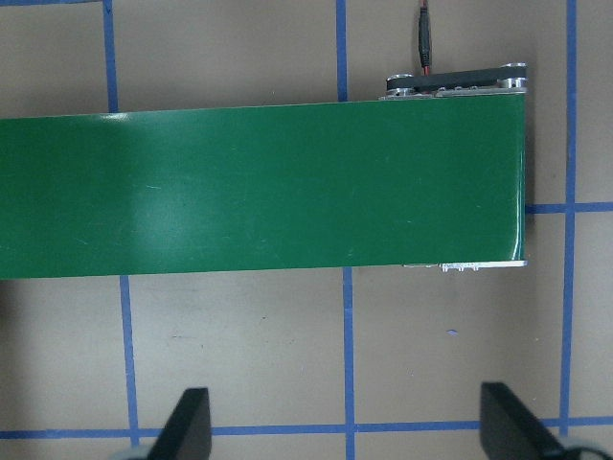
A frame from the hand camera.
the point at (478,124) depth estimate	39.2 centimeters.
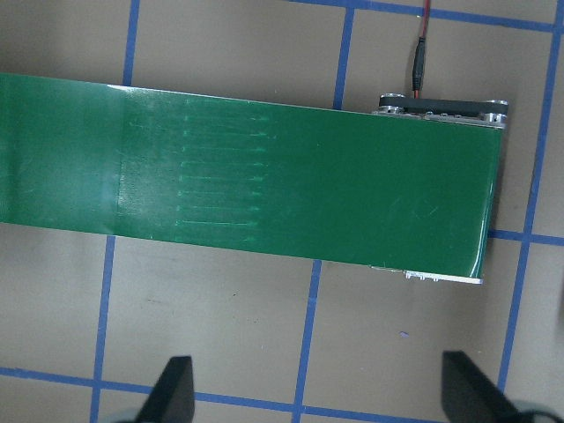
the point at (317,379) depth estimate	48.2 centimeters.
